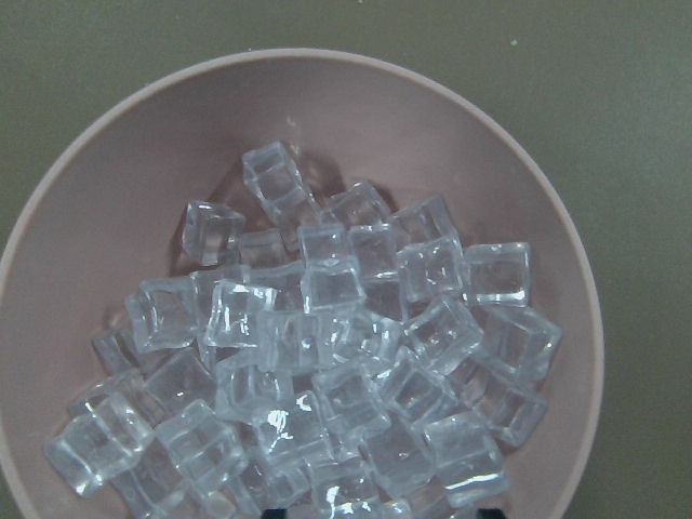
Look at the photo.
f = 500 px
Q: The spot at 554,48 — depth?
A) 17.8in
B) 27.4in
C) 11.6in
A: C
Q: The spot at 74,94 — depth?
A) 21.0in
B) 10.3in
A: B
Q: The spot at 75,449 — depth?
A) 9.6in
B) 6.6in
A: B
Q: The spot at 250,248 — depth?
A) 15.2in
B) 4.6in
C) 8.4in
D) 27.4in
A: C
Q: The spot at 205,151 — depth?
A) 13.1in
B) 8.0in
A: B
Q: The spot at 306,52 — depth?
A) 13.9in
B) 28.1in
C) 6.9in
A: C
